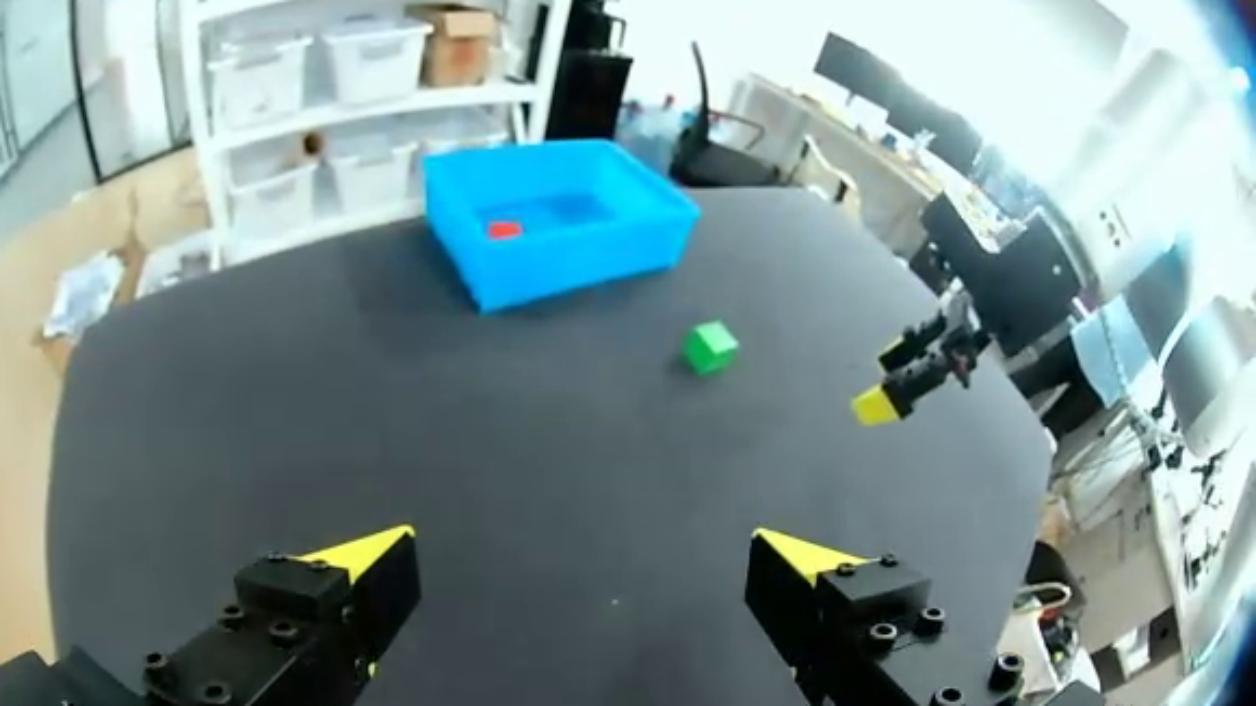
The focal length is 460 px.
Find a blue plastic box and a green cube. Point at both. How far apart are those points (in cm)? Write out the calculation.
Blue plastic box: at (585, 252), depth ≈ 38.2 cm
Green cube: at (709, 347), depth ≈ 36.1 cm
Gap in the image plane ≈ 12.9 cm
Depth gap = 38.2 − 36.1 = 2.1 cm
Total distance = √(gap in the image plane² + depth gap²) = √(12.9² + 2.1²) = 13.1 cm
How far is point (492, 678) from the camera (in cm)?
19.8
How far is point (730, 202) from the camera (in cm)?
63.7
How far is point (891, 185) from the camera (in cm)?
230.5
